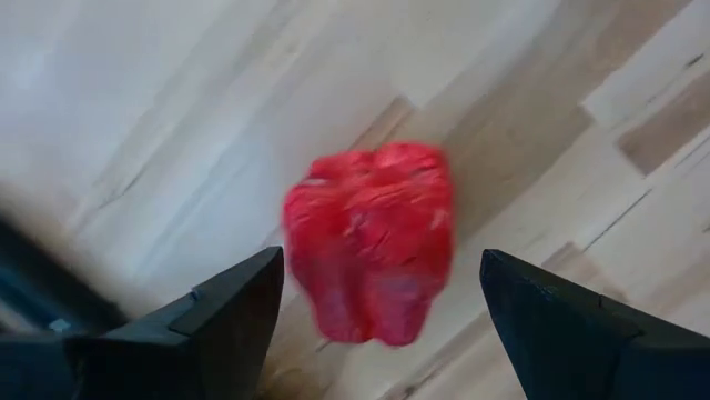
[request] How far would I have to move to get from the red pepper at (x=372, y=238) to point (x=294, y=99) in a straight line? Reply in plain English.
[reply] From the red pepper at (x=372, y=238) to point (x=294, y=99) it is 0.078 metres.
[request] Along the viewing direction, how far away is the red pepper at (x=372, y=238)? Reply in plain English.
[reply] The distance from the camera to the red pepper at (x=372, y=238) is 0.107 metres.
[request] Quick one: depth of point (x=240, y=199)? Reply in plain English.
[reply] Measured from the camera, point (x=240, y=199) is 0.165 metres away.
[request] What distance is there between point (x=405, y=295) and point (x=48, y=77)? Reply in plain English.
[reply] Point (x=48, y=77) lies at a distance from point (x=405, y=295) of about 0.177 metres.
[request] What is the depth value of point (x=405, y=295)? Reply in plain English.
[reply] The depth of point (x=405, y=295) is 0.115 metres.
[request] What distance is point (x=508, y=162) from the camera at? Reply in plain English.
[reply] Looking through the camera, point (x=508, y=162) is about 0.154 metres away.
[request] distance point (x=508, y=162) and point (x=240, y=199)
Reply in plain English.
[reply] Going straight from point (x=508, y=162) to point (x=240, y=199) covers 0.120 metres.
